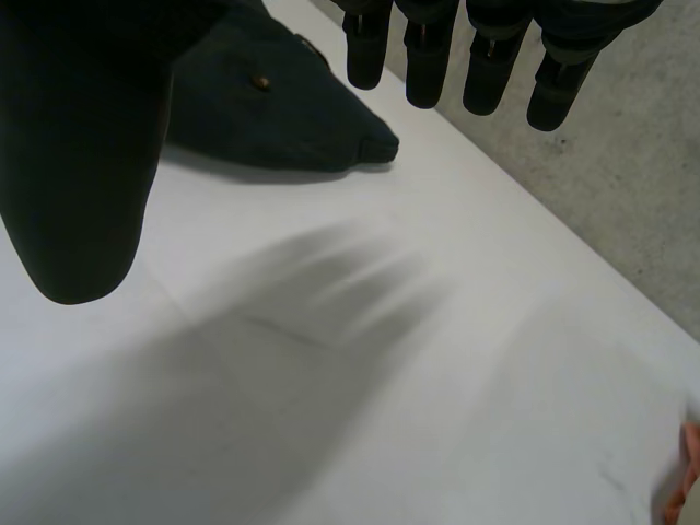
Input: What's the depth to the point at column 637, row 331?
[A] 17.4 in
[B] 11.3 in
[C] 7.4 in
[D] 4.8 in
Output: [A]
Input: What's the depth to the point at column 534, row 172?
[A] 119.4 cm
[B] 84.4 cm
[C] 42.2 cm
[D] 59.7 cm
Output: [D]
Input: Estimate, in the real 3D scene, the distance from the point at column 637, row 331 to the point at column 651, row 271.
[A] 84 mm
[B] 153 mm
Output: [B]
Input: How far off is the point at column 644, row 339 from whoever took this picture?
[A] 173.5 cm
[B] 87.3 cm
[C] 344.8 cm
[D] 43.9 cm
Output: [D]
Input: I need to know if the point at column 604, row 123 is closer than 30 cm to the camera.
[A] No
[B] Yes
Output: [A]
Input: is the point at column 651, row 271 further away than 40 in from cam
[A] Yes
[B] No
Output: [B]
